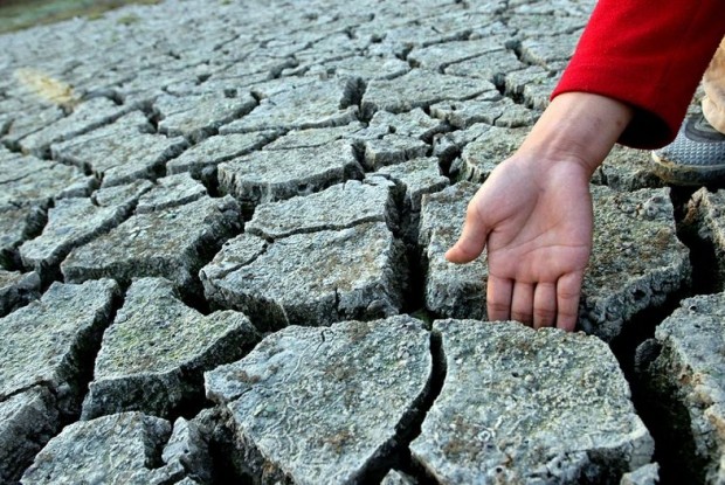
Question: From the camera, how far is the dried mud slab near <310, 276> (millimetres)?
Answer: ~770 millimetres

